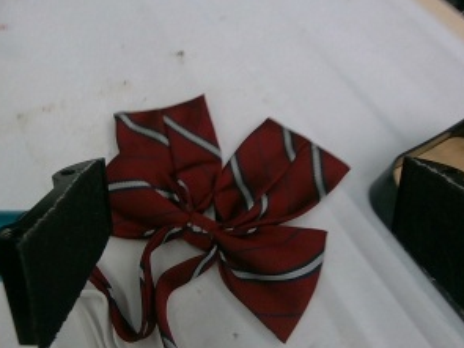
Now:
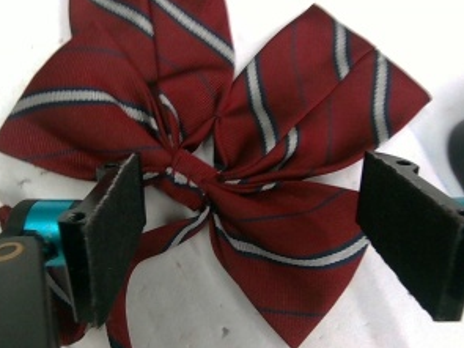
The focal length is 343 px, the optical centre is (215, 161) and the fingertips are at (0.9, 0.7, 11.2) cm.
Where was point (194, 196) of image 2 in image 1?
[206, 240]
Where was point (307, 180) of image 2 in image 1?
[278, 225]
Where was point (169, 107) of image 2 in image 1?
[184, 188]
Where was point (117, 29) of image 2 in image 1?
[146, 144]
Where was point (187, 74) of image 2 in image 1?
[193, 167]
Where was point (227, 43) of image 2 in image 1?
[216, 146]
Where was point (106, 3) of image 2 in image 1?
[138, 129]
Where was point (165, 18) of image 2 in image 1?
[176, 134]
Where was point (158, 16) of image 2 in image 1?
[171, 134]
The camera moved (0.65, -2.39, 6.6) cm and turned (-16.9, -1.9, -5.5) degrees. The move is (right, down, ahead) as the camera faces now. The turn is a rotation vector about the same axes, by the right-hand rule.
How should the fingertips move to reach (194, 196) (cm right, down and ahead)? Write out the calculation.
In image 1: (206, 240)
Lens distortion: small
Corrected for the turn = (206, 240) rotated by (16.9, 1.9, 5.5) degrees = (215, 137)
Parallax in y = 137 - 196 = -59 px
Pixels from centre = 137 - 161 = -24 px
Depth = (focal length * move down - pixels from centre * move ahead) / parallax = (343 * (-2.39) - (-24) * 6.6) / (-59) = (-819.77 - (-158.4)) / (-59) = -661.37 / (-59) = 11.2 cm
Right of the camera = (x - centre x) * depth / focal length = (194 - 215) * 11.2 / 343 = -0.7 cm
Down from the camera = (y - centre y) * depth / focal length = (196 - 161) * 11.2 / 343 = 1.1 cm
From the fingertips = (right, down, depth) - fingertips = (-0.7, 1.1, 11.2) - (0.9, 0.7, 11.2) = (-1.6, 0.4, 0.0) cm
Between the fingers? yes
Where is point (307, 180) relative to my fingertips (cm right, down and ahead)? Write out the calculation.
In image 1: (278, 225)
Lens distortion: small
Corrected for the turn = (278, 225) rotated by (16.9, 1.9, 5.5) degrees = (287, 129)
Parallax in y = 129 - 180 = -51 px
Pixels from centre = 129 - 161 = -32 px
Depth = (focal length * move down - pixels from centre * move ahead) / parallax = (343 * (-2.39) - (-32) * 6.6) / (-51) = (-819.77 - (-211.2)) / (-51) = -608.57 / (-51) = 11.9 cm
Right of the camera = (x - centre x) * depth / focal length = (307 - 215) * 11.9 / 343 = 3.2 cm
Down from the camera = (y - centre y) * depth / focal length = (180 - 161) * 11.9 / 343 = 0.7 cm
From the fingertips = (right, down, depth) - fingertips = (3.2, 0.7, 11.9) - (0.9, 0.7, 11.2) = (2.3, 0.0, 0.7) cm
Between the fingers? maybe
